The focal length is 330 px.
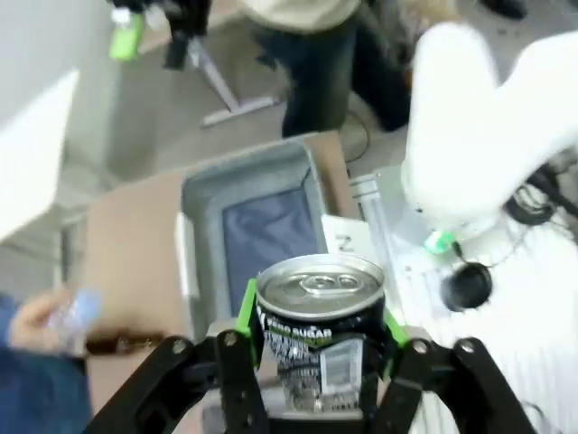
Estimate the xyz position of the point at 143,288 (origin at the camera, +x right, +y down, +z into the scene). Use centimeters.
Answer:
(-26.4, 9.5, 51.8)

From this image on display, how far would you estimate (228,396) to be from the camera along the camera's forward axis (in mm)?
80

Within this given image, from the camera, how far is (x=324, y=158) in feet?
1.83

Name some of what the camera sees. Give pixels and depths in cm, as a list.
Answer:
- grey can (318, 283): 13.6 cm

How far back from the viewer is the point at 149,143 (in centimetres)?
173.6

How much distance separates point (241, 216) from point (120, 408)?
17.81 inches

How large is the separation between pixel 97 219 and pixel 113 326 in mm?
219

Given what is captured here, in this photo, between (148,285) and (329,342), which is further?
(148,285)

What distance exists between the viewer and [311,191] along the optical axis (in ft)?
1.60

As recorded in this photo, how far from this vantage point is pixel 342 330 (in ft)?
0.38

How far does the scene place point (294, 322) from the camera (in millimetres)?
115

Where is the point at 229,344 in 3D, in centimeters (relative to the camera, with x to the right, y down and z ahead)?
(-2.2, 3.7, 10.2)

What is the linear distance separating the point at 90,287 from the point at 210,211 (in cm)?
28.7

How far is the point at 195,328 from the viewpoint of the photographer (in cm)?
45.1

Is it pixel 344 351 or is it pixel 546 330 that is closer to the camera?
pixel 344 351

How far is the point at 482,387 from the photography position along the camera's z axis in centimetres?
7.9

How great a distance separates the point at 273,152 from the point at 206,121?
1337 millimetres

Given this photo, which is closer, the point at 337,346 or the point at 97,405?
the point at 337,346
